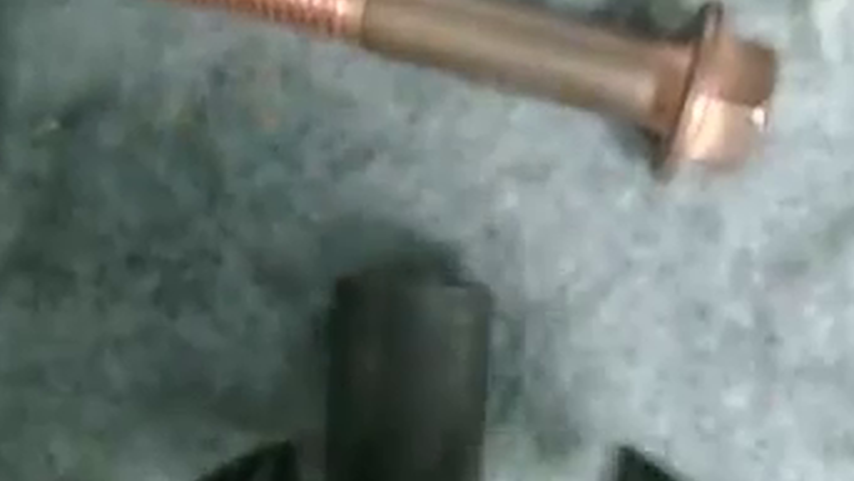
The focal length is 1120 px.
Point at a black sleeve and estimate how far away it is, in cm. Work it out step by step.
Pixel: (407, 419)
Edges: (323, 422), (483, 427)
Apparent span = √((483 − 323)² + (427 − 422)²) = 160 px
Actual span ≈ 1.8 cm
Distance = focal length × actual span / apparent span = 1120 × 1.8 / 160 = 12.6 cm
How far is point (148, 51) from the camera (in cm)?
13.1
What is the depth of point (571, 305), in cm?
13.0
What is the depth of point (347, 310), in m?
0.123
